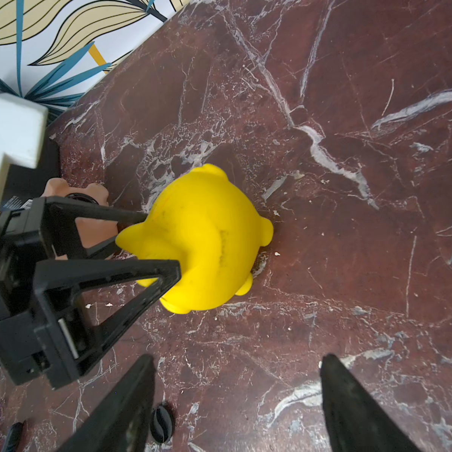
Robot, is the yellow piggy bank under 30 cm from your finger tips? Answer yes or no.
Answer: yes
